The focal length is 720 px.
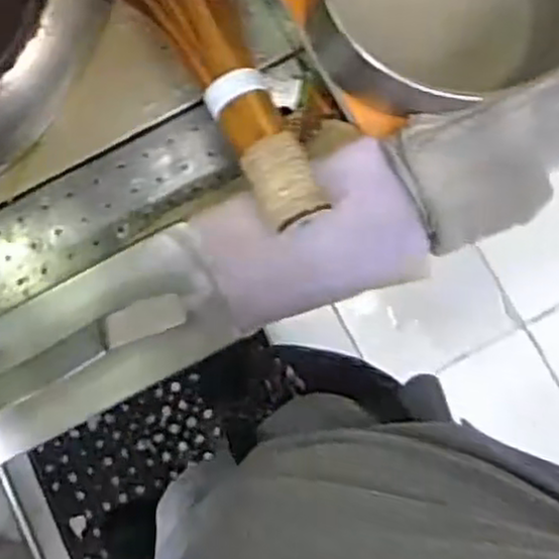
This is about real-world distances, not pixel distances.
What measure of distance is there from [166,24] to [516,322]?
987 millimetres

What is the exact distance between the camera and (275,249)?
1.807 ft

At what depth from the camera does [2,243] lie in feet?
1.940

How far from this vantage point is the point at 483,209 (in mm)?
571

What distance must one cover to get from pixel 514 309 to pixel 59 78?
101.1 cm

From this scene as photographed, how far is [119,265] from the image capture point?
1.859 ft

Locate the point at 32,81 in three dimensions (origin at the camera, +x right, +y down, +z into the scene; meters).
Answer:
(-0.195, -0.156, 0.535)

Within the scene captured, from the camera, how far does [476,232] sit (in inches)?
22.69

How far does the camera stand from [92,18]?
1.846 ft

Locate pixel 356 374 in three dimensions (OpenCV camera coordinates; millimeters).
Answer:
(54, 68, 603)

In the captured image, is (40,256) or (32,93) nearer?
(32,93)

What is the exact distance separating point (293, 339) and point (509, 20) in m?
0.850

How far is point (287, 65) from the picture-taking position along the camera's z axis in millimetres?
620

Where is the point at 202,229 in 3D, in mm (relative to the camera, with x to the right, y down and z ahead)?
(-59, -38, 548)

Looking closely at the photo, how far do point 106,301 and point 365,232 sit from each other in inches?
8.23

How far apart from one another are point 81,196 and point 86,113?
0.239 feet

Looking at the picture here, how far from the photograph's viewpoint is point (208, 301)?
573mm

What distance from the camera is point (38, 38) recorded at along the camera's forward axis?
0.521 metres

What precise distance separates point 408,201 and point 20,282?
1.053 feet
